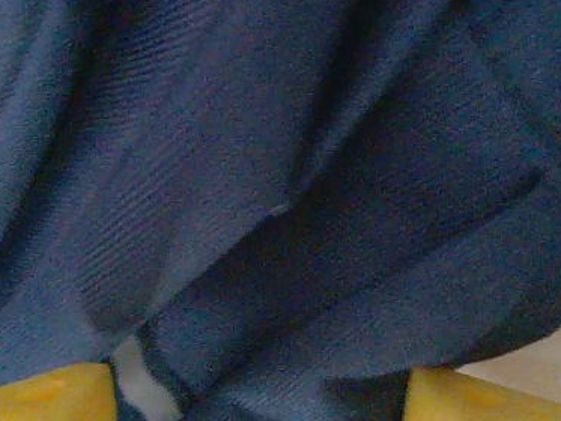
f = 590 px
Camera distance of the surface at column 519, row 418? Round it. ~0.08 m.
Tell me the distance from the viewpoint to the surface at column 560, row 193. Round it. ~0.08 m.
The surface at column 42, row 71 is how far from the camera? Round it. ~0.09 m.
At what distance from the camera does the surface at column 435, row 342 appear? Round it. ~0.09 m.
